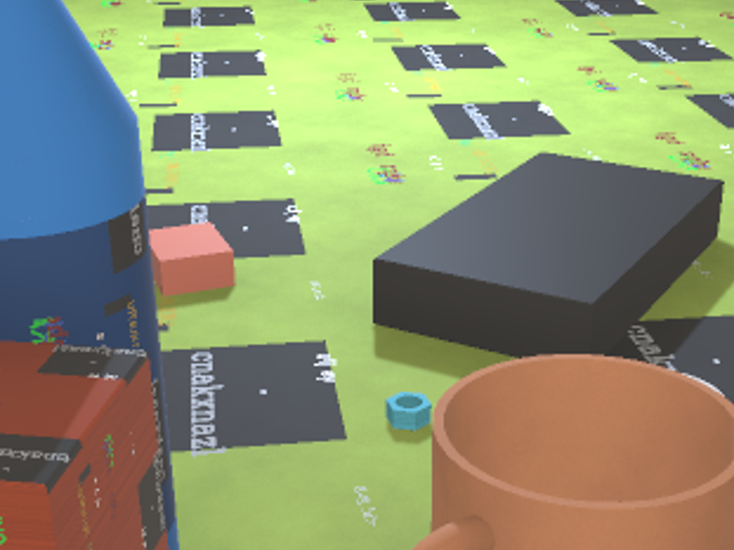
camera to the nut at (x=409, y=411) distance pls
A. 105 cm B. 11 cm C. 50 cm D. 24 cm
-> C
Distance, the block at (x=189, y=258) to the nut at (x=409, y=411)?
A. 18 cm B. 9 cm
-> A
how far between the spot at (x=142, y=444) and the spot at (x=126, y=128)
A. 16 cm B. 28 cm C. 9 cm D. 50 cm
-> C
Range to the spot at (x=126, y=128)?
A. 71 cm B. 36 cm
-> B
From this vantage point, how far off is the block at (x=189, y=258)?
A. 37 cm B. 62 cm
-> B
